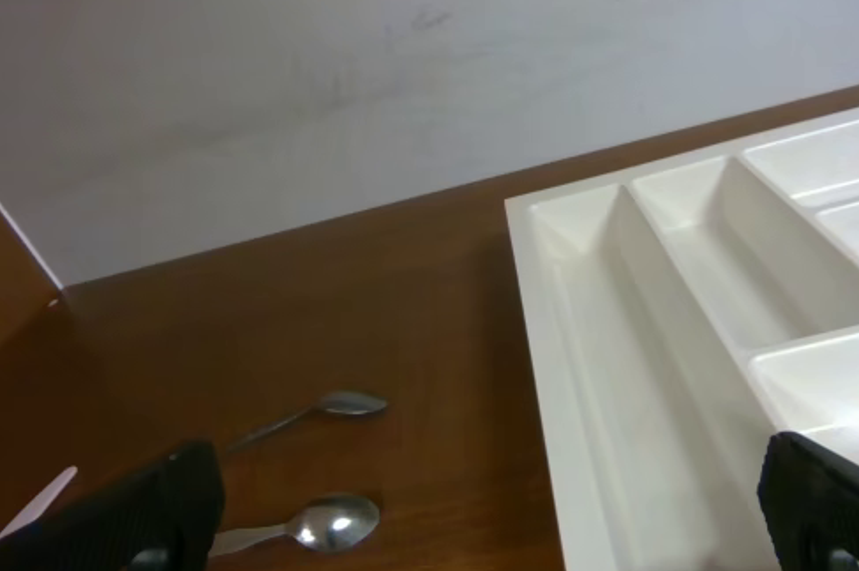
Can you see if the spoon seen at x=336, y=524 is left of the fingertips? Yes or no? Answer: yes
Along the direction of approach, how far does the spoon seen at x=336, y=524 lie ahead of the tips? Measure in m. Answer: 0.125 m
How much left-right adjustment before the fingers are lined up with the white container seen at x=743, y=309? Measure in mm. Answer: right: 155 mm
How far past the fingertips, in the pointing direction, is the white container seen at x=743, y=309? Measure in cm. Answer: 23.9 cm
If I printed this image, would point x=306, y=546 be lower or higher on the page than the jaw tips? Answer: lower
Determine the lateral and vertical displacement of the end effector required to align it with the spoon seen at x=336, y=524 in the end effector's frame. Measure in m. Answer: left: 0.079 m and down: 0.167 m
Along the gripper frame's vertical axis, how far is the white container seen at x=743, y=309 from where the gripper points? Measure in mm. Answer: down: 111 mm
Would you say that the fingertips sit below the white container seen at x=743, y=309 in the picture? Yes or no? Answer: yes
